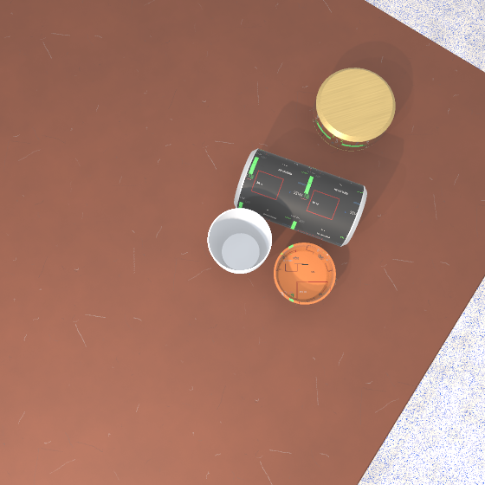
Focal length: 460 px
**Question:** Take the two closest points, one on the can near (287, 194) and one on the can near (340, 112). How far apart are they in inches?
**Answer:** 1.7

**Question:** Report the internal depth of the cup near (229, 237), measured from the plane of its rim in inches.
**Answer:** 2.9

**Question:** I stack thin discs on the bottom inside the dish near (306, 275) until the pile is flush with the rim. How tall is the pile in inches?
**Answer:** 0.8

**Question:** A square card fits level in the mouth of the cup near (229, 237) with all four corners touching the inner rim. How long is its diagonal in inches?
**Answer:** 2.2

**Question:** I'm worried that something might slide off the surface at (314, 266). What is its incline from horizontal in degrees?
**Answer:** 0

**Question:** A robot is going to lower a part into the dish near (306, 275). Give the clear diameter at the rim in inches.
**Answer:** 2.3

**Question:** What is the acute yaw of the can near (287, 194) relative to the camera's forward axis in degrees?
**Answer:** 67

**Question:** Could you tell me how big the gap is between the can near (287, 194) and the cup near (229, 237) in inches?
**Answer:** 0.4

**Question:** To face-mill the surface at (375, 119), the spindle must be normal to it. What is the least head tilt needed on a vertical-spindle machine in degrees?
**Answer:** 0

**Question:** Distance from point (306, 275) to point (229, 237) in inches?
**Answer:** 3.6

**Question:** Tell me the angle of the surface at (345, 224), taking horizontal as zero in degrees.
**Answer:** 33

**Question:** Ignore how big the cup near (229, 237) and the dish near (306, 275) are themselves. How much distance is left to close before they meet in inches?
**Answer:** 0.5

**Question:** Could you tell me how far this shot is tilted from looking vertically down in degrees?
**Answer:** 10

